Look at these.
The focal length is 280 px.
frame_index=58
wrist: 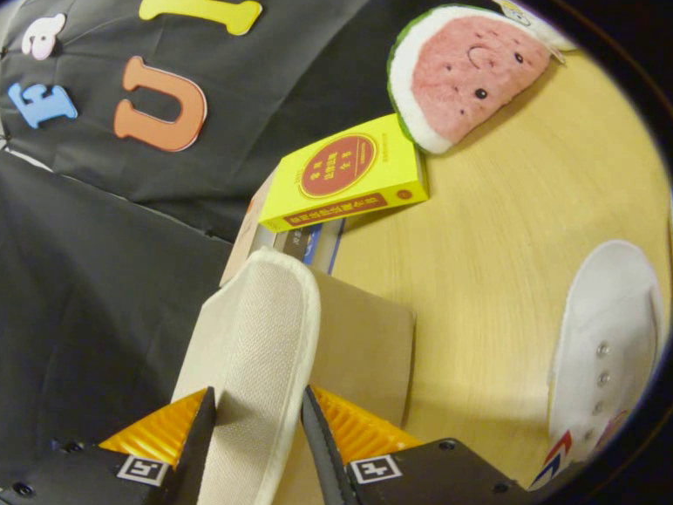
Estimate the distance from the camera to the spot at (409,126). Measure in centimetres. 31.2 cm.
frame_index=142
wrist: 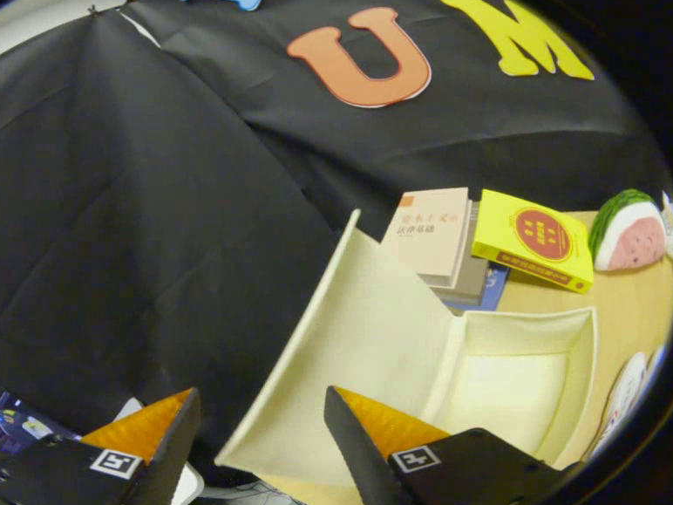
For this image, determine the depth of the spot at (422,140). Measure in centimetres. 68.9 cm.
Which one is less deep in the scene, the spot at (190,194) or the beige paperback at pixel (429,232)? The beige paperback at pixel (429,232).
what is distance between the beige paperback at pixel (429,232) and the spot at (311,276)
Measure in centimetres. 49.6 cm.
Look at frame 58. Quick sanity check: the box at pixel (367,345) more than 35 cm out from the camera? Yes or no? No.
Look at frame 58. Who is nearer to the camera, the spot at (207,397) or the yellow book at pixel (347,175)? The spot at (207,397).
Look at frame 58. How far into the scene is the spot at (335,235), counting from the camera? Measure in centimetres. 45.6 cm.
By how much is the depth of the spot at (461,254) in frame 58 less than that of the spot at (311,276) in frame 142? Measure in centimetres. 68.6 cm.
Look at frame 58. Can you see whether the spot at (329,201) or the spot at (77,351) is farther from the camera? The spot at (77,351).
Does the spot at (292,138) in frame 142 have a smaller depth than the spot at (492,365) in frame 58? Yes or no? No.
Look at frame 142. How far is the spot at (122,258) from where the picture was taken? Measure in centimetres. 59.3 cm.
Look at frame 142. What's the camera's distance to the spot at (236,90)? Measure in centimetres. 71.4 cm.
